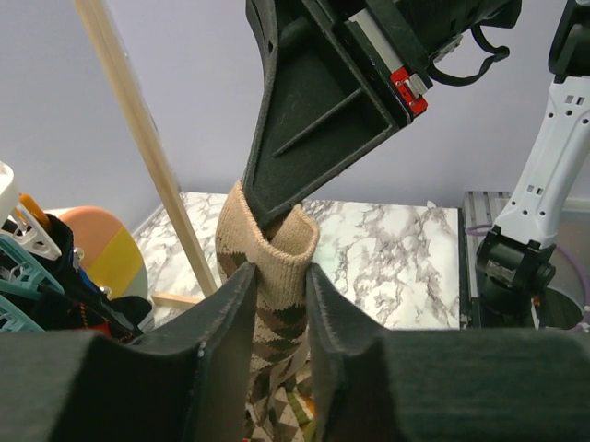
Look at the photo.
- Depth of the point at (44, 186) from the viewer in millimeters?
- Approx. 652 millimetres.
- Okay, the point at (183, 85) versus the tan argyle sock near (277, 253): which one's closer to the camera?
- The tan argyle sock near (277, 253).
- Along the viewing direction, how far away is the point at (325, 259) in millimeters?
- Approx. 703 millimetres.
